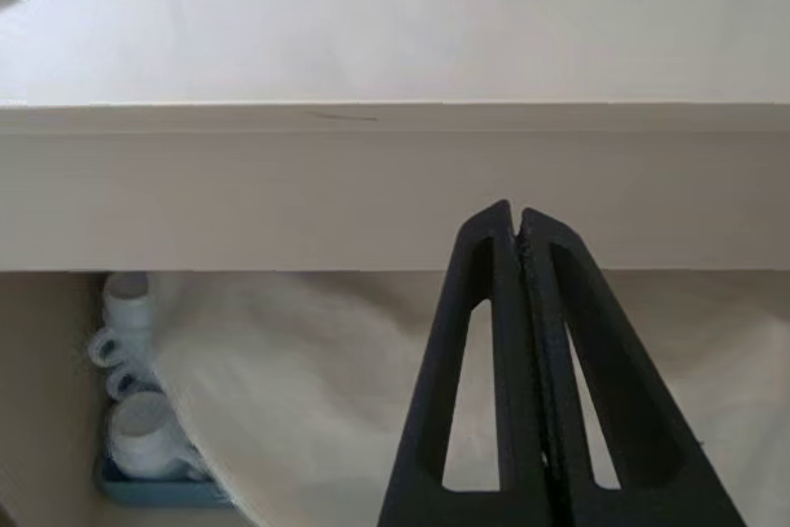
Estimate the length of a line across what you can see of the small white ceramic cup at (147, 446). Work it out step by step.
Actual span ≈ 7.8 cm
Opposite edges: (125, 399), (164, 480)
Apparent span = sqrt((164 - 125)^2 + (480 - 399)^2) = 90 px
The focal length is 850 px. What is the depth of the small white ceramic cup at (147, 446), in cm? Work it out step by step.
Distance from the camera = focal length * actual span / apparent span = 850 * 7.8 / 90 = 73.7 cm
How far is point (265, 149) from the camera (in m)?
0.362
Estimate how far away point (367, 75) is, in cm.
36.0
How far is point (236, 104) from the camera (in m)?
0.347
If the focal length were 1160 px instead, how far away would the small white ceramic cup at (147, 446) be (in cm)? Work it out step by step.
Distance from the camera = focal length * actual span / apparent span = 1160 * 7.8 / 90 = 100.5 cm
